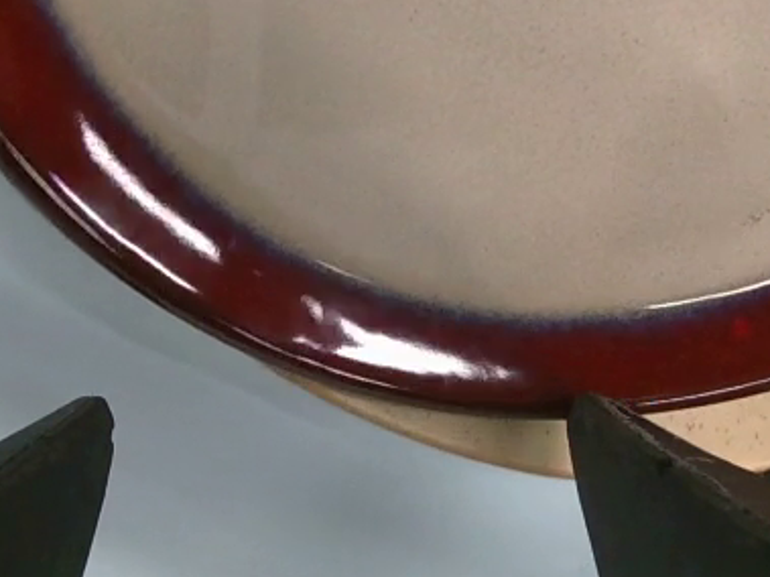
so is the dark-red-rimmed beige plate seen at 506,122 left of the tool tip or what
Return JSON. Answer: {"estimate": false}
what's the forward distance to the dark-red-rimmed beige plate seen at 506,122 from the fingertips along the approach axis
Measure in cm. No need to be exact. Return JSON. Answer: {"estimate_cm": 3}
